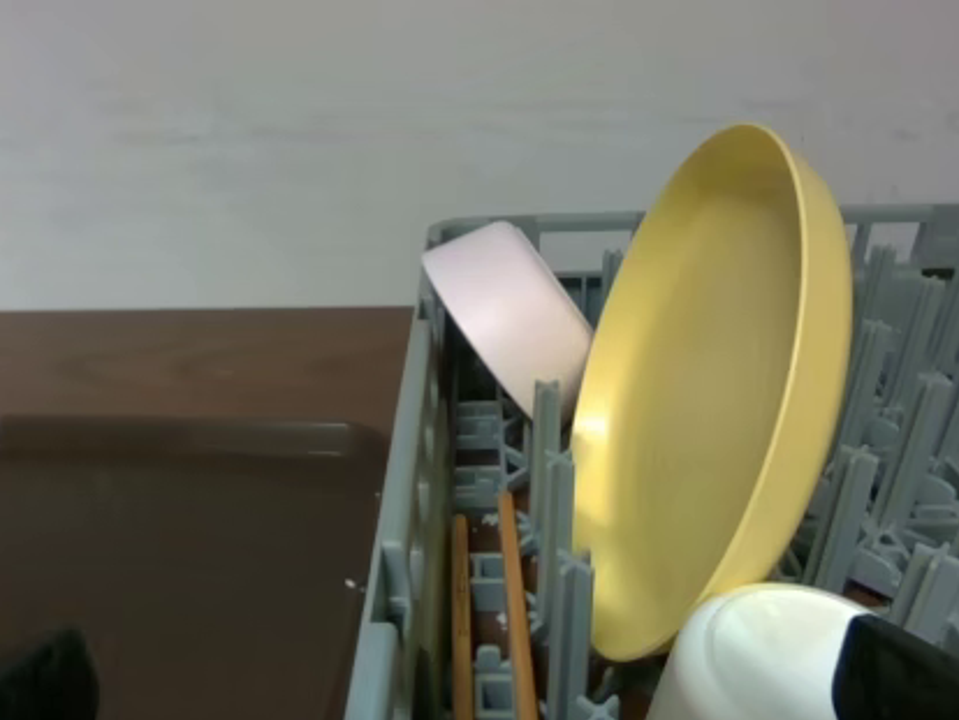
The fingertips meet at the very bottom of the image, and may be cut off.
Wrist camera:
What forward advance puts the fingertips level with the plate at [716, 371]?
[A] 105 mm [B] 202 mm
[B]
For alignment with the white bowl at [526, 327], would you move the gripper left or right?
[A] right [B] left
[A]
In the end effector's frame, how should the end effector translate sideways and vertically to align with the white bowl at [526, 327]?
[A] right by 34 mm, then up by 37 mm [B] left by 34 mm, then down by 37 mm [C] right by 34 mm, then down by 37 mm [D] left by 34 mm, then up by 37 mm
[C]
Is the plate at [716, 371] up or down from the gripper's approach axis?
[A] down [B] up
[A]
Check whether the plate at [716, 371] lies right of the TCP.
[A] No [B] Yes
[B]
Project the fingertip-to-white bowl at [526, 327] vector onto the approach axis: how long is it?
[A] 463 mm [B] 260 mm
[B]
